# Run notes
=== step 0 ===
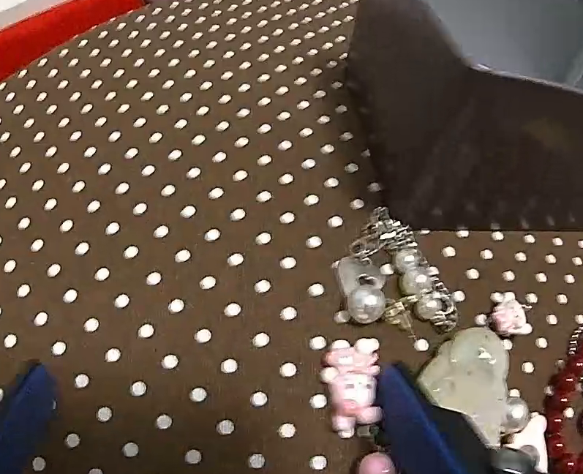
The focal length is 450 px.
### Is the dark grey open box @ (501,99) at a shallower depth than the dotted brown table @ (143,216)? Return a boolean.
True

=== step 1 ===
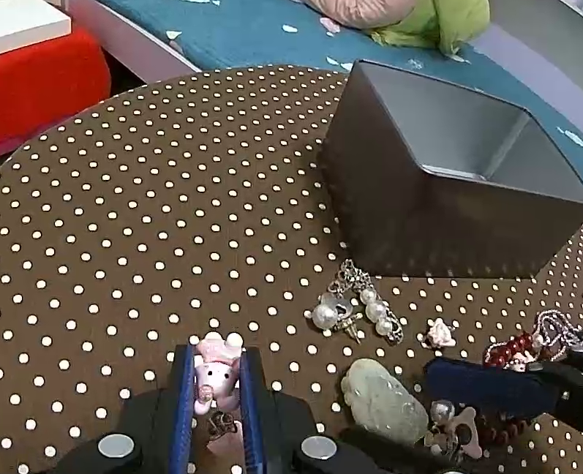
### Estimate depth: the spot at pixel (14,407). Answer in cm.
13 centimetres.

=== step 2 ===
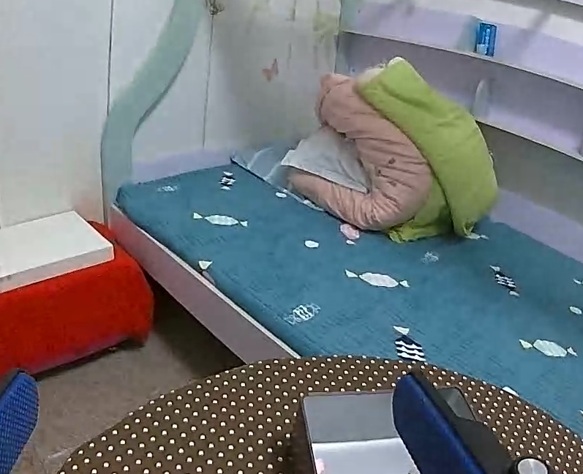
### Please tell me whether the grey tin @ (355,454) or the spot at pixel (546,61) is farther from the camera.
The spot at pixel (546,61).

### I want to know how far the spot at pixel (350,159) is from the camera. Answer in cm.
149 centimetres.

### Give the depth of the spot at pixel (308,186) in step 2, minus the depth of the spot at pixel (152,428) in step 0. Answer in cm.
145 centimetres.

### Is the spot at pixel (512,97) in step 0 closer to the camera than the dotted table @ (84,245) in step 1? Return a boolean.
True

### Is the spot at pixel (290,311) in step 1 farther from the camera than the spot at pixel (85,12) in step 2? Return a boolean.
False

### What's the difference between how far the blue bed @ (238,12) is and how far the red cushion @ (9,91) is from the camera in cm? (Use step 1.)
20 centimetres.

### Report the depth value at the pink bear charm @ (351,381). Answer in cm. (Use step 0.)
12 centimetres.

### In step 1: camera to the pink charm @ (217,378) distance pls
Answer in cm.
12 centimetres.

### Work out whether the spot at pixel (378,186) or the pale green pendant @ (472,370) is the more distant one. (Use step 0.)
The spot at pixel (378,186).

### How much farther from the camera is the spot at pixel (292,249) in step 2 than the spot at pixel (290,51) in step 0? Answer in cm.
106 centimetres.

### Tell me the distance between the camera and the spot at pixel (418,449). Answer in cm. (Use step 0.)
9 centimetres.

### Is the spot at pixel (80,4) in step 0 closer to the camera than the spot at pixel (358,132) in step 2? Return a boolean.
True

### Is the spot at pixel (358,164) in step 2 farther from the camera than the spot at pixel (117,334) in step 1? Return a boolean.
True

